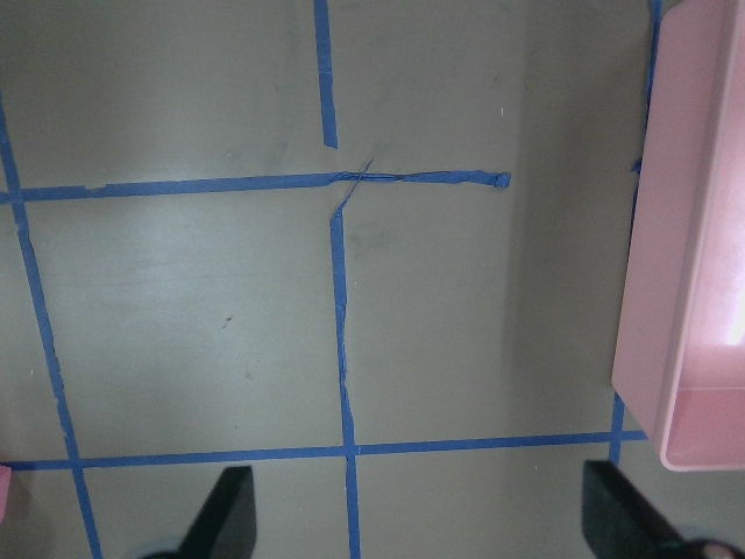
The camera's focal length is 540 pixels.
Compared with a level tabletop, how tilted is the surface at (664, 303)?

85 deg.

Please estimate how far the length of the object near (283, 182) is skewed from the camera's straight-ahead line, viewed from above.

89 deg.

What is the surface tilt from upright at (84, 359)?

90 deg.

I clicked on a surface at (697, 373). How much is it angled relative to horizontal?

0 deg.

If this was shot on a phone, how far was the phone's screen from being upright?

74 deg.

